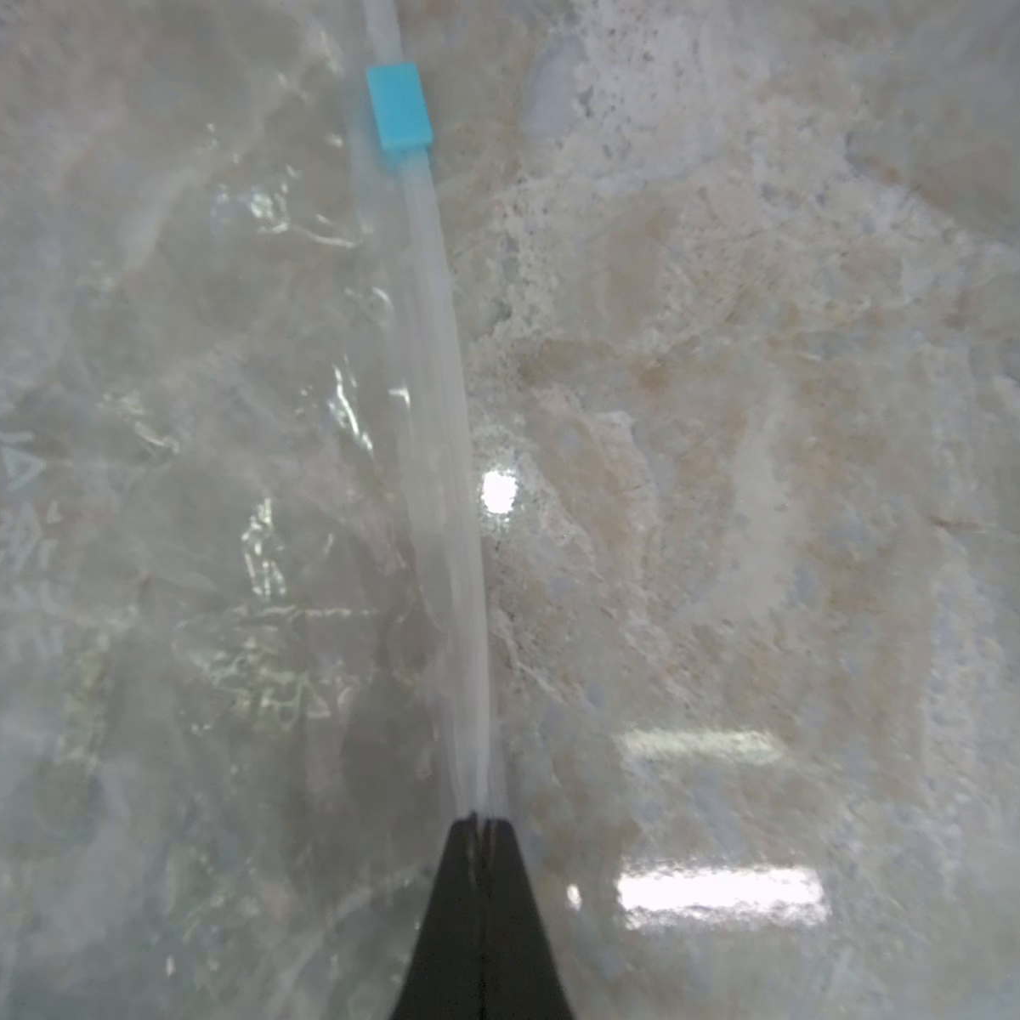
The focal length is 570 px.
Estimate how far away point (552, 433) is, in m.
0.106
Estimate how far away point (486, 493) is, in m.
0.105
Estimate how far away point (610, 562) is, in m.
0.105
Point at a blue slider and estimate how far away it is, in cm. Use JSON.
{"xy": [399, 108], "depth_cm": 10.5}
